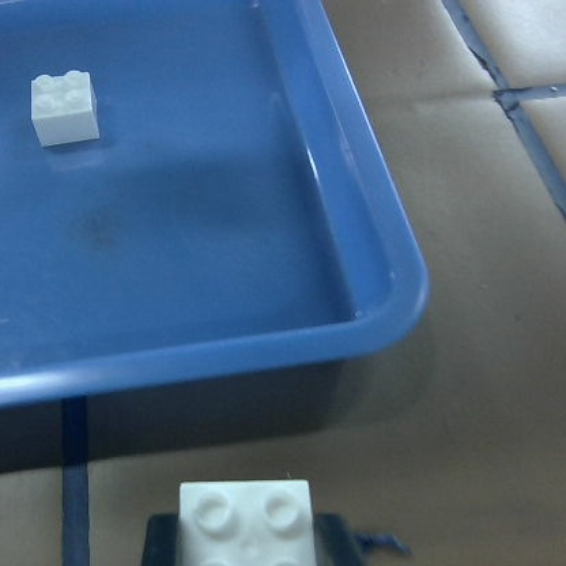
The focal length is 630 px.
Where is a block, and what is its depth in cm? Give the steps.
Position in the image: (63, 101)
Endpoints: (59, 77), (68, 141)
Span in the image = sqrt((68 - 59)**2 + (141 - 77)**2) = 65 px
True span ~ 3.6 cm
Depth = focal length * true span / span in the image = 630 * 3.6 / 65 = 34.9 cm
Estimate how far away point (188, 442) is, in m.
0.250
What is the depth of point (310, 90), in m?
0.324
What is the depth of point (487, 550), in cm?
22.3
